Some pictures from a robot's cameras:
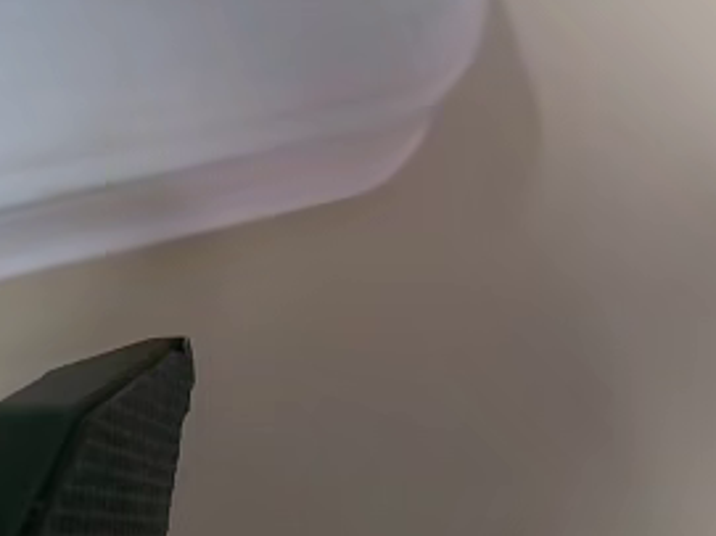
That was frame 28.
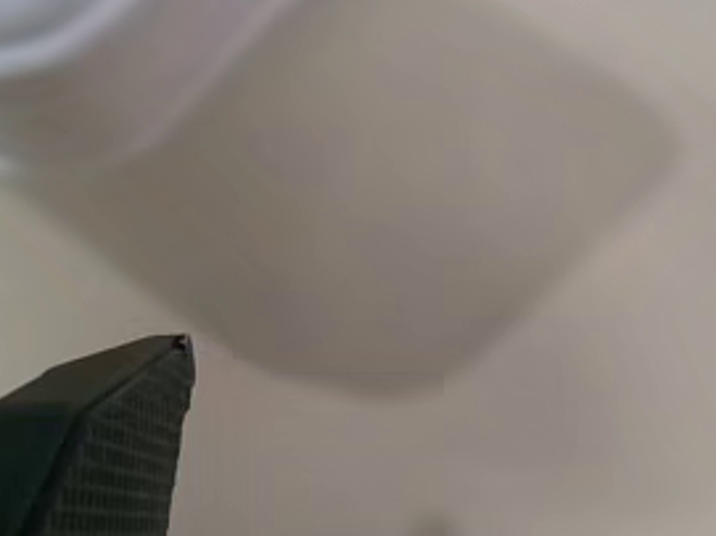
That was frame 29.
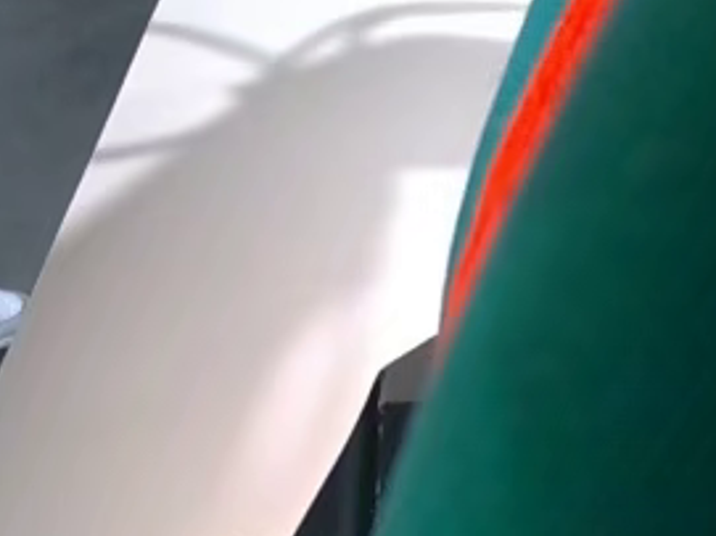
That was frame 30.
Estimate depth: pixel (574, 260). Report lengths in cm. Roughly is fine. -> 6
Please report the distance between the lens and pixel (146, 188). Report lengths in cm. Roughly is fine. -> 39
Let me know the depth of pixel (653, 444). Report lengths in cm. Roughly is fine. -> 6
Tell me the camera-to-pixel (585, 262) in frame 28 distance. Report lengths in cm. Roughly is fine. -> 13
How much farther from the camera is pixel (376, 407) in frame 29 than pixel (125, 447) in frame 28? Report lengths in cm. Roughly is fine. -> 7
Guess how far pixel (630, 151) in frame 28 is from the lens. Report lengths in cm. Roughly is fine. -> 13
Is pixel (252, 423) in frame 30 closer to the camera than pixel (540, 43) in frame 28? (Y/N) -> N
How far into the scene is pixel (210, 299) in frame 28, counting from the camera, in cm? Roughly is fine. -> 11
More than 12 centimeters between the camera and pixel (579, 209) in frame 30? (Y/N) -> N
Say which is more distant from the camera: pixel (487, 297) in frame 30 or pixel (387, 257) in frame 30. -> pixel (387, 257) in frame 30
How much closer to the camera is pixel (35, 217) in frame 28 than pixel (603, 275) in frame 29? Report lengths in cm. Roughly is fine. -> 6
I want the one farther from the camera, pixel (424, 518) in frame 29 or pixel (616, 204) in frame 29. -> pixel (616, 204) in frame 29
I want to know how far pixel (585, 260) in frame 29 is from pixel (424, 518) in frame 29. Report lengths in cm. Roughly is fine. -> 5
